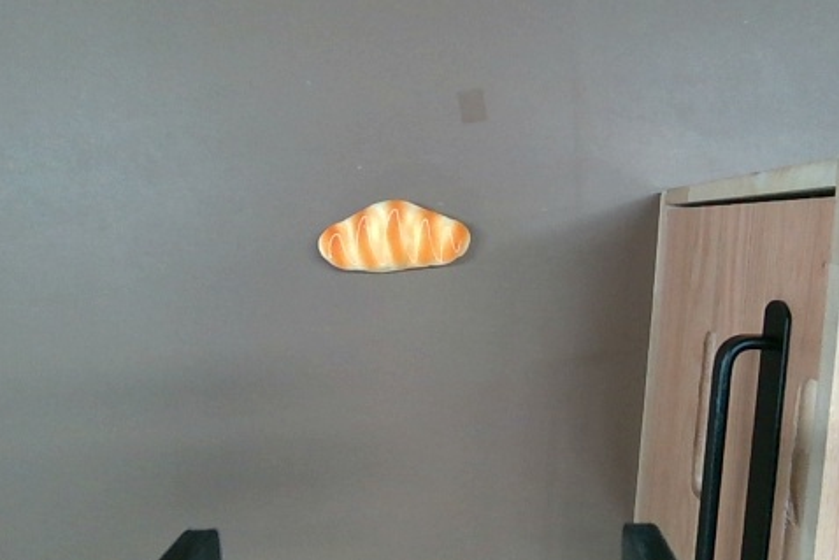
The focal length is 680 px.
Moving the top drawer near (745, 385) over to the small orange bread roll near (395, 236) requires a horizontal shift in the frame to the left.
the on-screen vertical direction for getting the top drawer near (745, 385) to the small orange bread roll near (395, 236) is up
